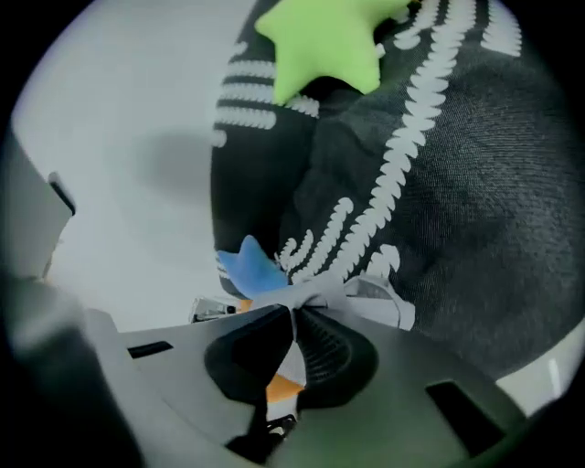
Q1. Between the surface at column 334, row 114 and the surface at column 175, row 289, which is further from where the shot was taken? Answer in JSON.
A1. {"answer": "surface at column 175, row 289"}

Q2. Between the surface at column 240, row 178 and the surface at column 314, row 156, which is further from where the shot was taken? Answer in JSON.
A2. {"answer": "surface at column 240, row 178"}

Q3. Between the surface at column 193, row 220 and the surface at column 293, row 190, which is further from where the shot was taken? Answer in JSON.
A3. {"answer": "surface at column 193, row 220"}

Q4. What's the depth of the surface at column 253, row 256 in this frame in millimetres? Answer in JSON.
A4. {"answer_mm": 434}

